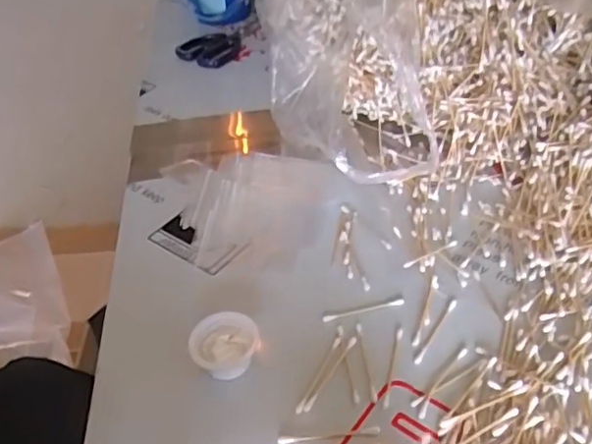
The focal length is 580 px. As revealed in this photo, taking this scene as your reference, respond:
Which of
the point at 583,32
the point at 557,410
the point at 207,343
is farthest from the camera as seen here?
the point at 583,32

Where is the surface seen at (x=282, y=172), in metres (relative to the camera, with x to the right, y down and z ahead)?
(-0.015, -0.054, 0.632)

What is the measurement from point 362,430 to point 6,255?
86.3cm

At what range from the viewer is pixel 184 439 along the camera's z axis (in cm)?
43.2

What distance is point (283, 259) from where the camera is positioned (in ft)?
1.811

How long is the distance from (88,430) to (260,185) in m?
0.288

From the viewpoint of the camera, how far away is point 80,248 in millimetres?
1235

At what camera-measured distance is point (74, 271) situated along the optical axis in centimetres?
122.3

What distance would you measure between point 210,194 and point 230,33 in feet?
1.292

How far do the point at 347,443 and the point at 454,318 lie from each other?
14.3cm

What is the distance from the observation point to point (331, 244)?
55.7cm

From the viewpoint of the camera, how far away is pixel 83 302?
1.215m

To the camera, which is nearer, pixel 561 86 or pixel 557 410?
pixel 557 410

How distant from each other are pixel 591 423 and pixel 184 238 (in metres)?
0.391

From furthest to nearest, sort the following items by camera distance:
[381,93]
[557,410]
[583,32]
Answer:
1. [381,93]
2. [583,32]
3. [557,410]

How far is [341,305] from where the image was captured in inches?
19.97

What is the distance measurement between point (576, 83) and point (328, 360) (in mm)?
376

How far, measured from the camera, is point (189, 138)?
735mm

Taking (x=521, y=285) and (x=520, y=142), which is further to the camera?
(x=520, y=142)

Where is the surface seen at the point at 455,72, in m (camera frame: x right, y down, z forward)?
(0.165, -0.155, 0.599)

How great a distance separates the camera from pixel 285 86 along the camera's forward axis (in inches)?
26.55

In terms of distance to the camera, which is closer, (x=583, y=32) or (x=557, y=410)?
(x=557, y=410)

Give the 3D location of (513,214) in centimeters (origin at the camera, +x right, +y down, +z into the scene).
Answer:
(21.2, -0.7, 55.9)
